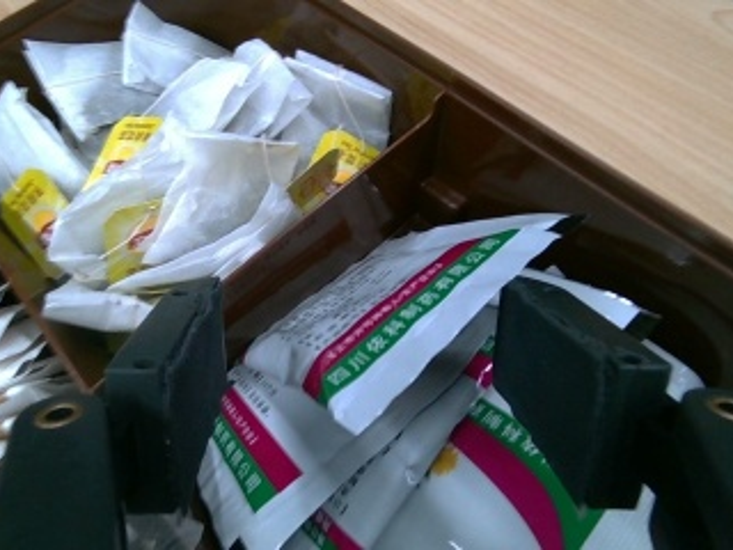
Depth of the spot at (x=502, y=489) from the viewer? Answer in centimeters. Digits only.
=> 11.0
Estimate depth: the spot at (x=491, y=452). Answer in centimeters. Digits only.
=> 11.5
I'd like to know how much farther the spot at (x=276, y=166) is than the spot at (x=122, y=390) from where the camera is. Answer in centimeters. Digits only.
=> 8.8
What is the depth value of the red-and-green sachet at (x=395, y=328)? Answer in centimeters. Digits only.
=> 12.7
